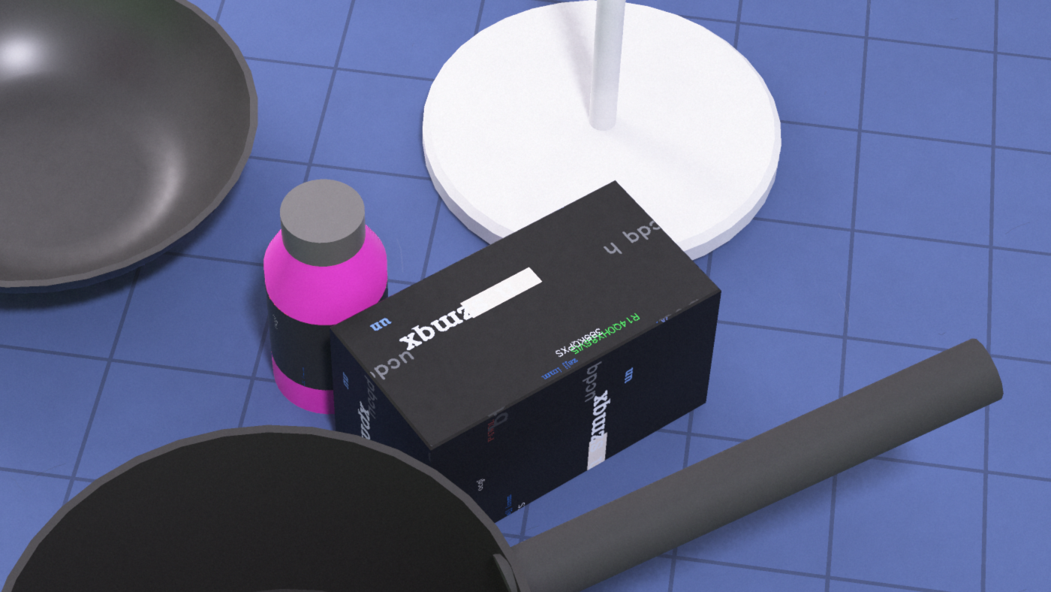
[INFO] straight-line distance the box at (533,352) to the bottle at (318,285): 8 centimeters
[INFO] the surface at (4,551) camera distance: 87 centimeters
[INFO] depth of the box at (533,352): 85 centimeters
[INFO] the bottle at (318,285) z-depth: 86 centimeters
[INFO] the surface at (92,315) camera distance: 94 centimeters
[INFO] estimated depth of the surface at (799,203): 99 centimeters
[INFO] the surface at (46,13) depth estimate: 101 centimeters
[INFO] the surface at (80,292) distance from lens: 95 centimeters
